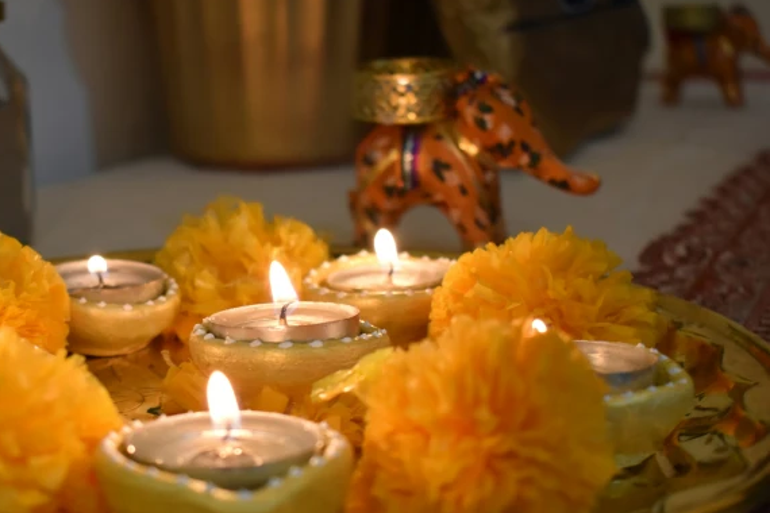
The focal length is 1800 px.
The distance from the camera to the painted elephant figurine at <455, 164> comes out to 662 millimeters.
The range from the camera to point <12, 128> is 698 millimeters.
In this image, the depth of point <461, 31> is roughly 820 millimeters.
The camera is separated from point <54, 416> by 444 millimeters.
